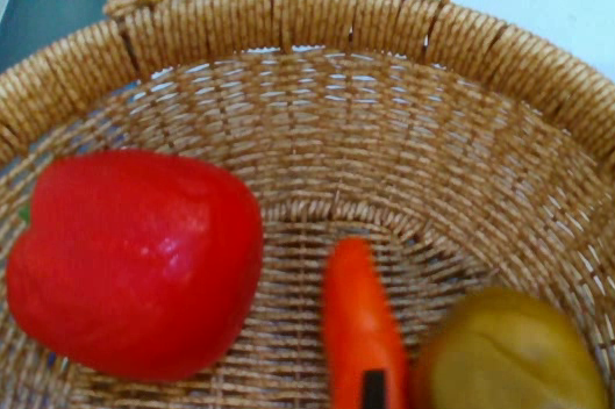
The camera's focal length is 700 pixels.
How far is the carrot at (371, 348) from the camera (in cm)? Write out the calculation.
Real size ≈ 2.6 cm
Endpoints: (326, 355), (402, 345)
Apparent size = √((402 − 326)² + (355 − 345)²) = 77 px
Depth = focal length × real size / apparent size = 700 × 2.6 / 77 = 23.6 cm
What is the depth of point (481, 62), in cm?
22.8
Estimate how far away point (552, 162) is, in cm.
23.9
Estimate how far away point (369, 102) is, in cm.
25.8
